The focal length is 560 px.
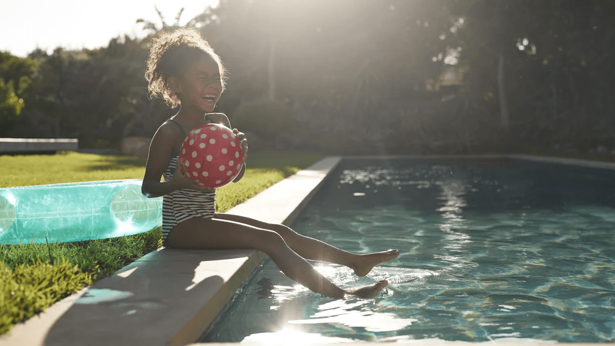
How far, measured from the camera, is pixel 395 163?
25.1 m

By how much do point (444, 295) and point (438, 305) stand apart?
0.32 meters

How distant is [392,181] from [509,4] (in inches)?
685

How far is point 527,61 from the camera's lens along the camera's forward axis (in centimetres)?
3338

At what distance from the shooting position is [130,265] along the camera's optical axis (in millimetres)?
4570

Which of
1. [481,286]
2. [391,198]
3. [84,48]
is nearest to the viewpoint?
[481,286]

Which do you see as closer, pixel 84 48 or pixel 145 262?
pixel 145 262

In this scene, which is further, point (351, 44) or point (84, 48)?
point (84, 48)

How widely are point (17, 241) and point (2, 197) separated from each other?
51 centimetres

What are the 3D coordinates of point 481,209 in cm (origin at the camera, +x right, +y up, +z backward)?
(332, -69, -1075)

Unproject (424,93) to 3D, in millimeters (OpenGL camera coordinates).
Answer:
(8208, 5582, -39719)

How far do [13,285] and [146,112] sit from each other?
3517 centimetres

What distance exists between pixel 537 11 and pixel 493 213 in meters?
23.4

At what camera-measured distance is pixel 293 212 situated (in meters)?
8.38

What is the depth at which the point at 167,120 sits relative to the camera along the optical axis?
4895 millimetres

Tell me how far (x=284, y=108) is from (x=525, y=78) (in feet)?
48.3

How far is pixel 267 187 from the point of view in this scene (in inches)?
474

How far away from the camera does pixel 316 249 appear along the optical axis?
479 cm

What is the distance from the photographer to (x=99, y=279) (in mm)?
4230

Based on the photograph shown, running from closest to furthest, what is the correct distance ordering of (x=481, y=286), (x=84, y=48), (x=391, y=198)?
(x=481, y=286) < (x=391, y=198) < (x=84, y=48)

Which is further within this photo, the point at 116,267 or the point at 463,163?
the point at 463,163

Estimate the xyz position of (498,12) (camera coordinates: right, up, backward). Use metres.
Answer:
(10.11, 8.48, -29.84)

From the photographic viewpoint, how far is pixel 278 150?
3281 cm
